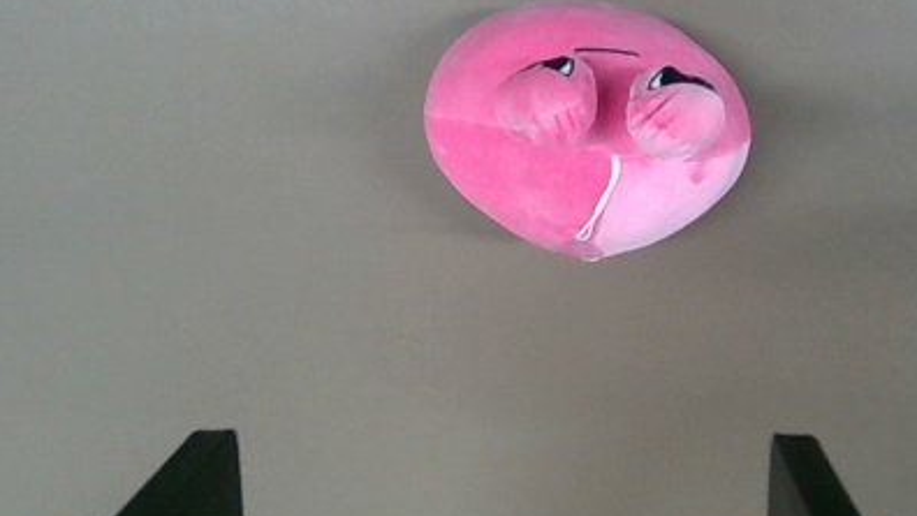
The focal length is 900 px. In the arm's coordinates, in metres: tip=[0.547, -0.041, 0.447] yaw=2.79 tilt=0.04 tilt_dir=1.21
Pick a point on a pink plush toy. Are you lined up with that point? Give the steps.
Pink plush toy: at (587, 126)
Spot straight below the gripper: (542, 190)
Gap right in the image ≈ 0.024 m
Gap up in the image ≈ 0.037 m
Image right, in the arm's axes = (cos(yaw), sin(yaw)) = (cos(2.79), sin(2.79)) = (-0.939, 0.344)
Image up, in the arm's axes = (-sin(yaw), cos(yaw)) = (-0.344, -0.939)
Move = gap right · image right + gap up · image up = 0.024 · (-0.939, 0.344) + 0.037 · (-0.344, -0.939) = (-0.035, -0.026) m
Goal = tip + move = (0.547, -0.041) + (-0.035, -0.026) = (0.512, -0.067) m
Length of the move = √((-0.035)² + (-0.026)²) = 0.044 m
Lined up (within 0.02 m)? 0.044 ≥ 0.02, so no
